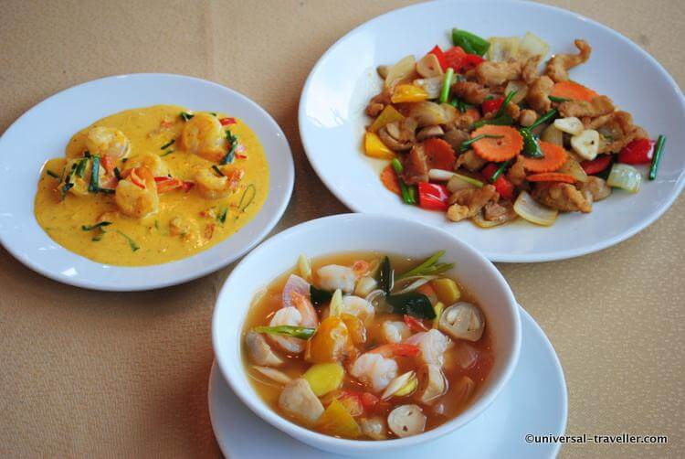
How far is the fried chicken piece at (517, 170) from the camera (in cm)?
59.3
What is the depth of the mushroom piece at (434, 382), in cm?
43.6
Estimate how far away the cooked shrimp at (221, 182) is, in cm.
57.7
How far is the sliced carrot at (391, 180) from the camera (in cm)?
59.8
